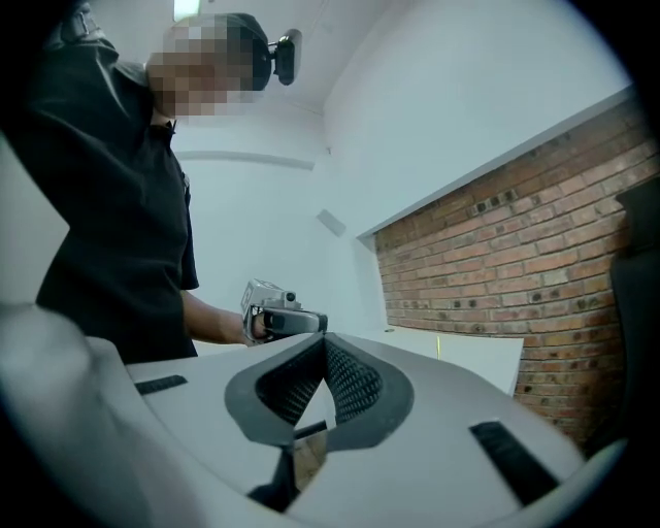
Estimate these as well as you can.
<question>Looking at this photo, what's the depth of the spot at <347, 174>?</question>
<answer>Close to 45 inches.</answer>
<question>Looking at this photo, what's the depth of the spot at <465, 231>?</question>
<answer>Close to 23 inches.</answer>
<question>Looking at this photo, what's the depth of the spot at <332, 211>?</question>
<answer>Close to 44 inches.</answer>
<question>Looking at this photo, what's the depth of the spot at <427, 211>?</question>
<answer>Close to 30 inches.</answer>
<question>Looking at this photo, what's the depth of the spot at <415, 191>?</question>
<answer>Close to 26 inches.</answer>
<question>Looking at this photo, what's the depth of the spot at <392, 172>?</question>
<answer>Close to 30 inches.</answer>
